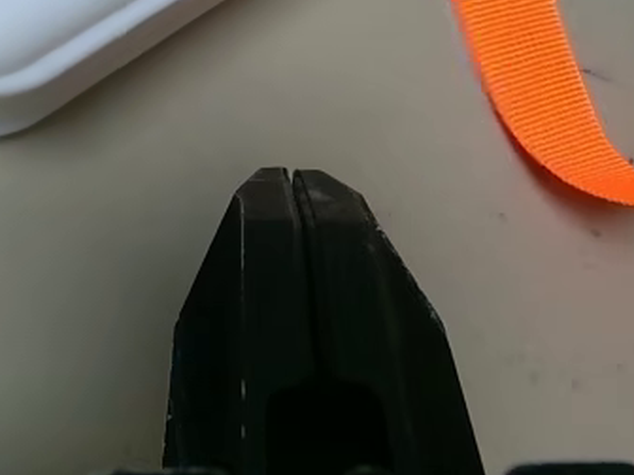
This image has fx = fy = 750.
Query: Which is farther away in this picture, the spot at 151,336 or the spot at 470,196?
Result: spot at 470,196
Query: Depth check: which is nearer the camera, the spot at 246,419 or the spot at 68,229?
Result: spot at 246,419
Query: Depth reading at the spot at 38,236 (meters)? Digits only.
Result: 0.112
